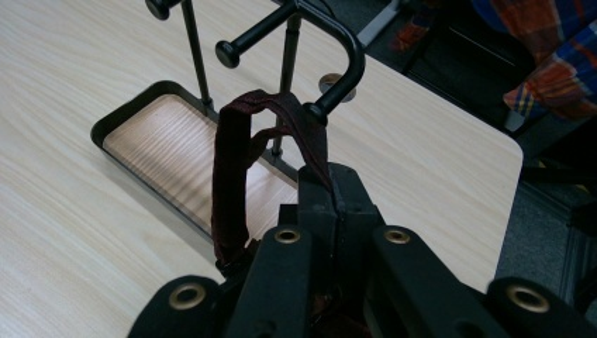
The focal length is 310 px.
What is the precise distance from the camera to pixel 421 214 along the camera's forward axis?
332 mm

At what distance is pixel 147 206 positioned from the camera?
0.940 feet

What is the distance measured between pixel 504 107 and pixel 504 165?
1.182m

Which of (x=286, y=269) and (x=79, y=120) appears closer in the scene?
(x=286, y=269)

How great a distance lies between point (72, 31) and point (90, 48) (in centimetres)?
3.6

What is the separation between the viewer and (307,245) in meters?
0.070

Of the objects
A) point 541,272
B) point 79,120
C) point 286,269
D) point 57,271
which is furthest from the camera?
point 541,272

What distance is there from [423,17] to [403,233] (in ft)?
4.225

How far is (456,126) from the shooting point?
1.328 feet

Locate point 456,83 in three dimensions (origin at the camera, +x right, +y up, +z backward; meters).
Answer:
(0.718, 0.387, -1.366)

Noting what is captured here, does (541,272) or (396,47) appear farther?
(396,47)

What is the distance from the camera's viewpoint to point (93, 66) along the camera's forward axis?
0.350 metres

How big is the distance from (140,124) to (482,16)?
3.073 feet

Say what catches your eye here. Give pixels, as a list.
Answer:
- small round disc [332,79]

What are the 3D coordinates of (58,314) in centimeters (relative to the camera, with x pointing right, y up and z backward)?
(-18.6, -11.3, -23.6)

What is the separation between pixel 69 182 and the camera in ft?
0.936

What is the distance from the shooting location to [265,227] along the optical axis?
0.947 ft

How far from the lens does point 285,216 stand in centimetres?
9.1
